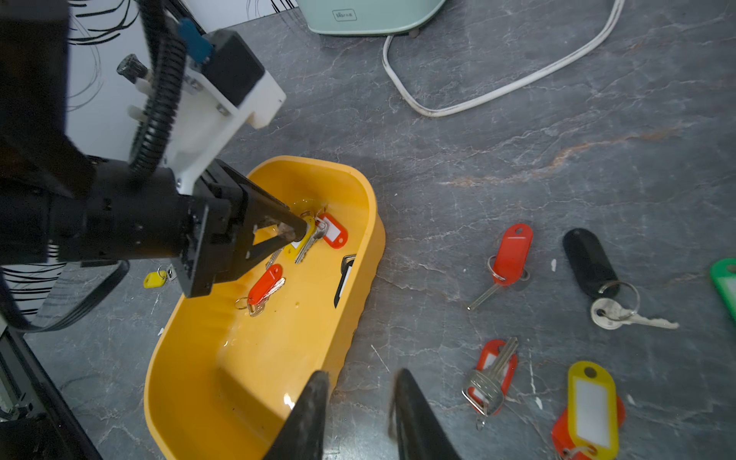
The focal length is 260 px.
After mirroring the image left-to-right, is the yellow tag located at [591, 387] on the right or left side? Left
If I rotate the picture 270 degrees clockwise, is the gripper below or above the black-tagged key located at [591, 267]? Below
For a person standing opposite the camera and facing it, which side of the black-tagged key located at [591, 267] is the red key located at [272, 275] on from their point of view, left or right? Right
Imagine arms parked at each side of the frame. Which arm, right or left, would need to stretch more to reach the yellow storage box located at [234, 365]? Right
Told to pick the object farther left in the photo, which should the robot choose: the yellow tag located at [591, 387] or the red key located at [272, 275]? The red key
